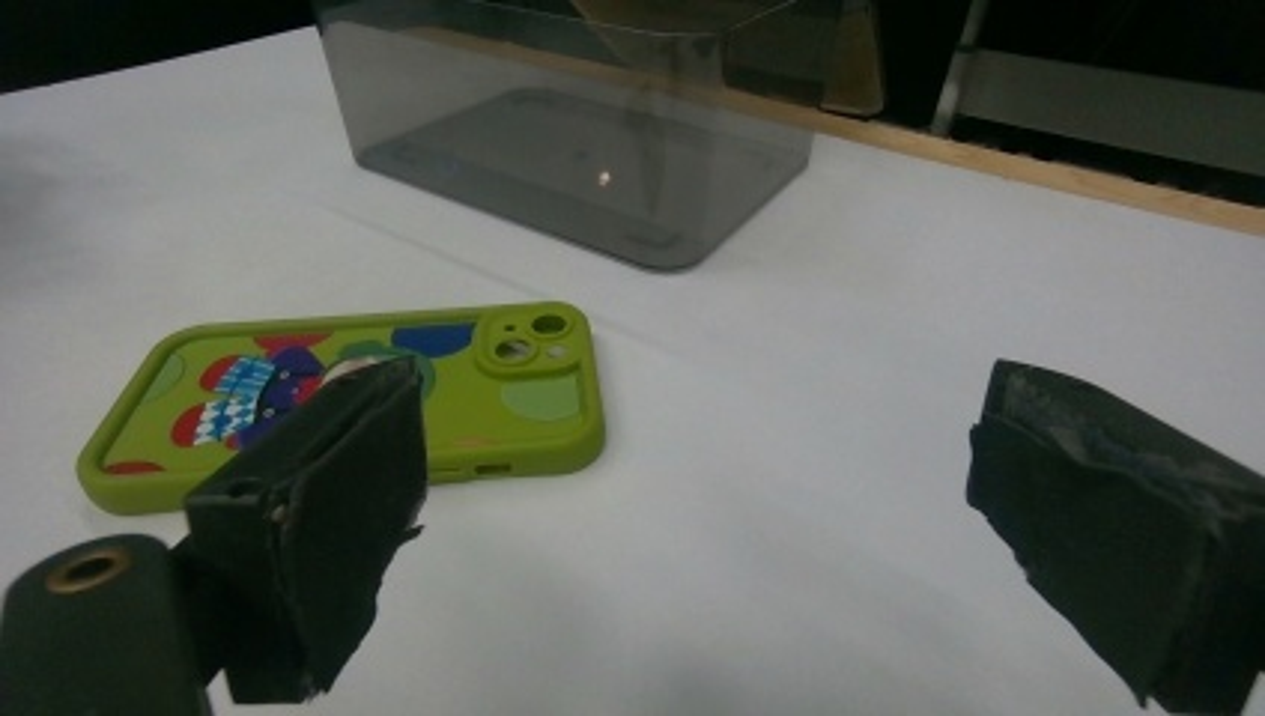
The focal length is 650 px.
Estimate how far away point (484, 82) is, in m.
0.280
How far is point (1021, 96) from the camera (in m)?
1.438
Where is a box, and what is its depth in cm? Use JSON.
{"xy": [556, 111], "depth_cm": 26.8}
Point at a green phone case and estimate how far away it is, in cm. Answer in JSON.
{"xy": [225, 377], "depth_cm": 21.3}
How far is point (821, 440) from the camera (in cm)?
21.2
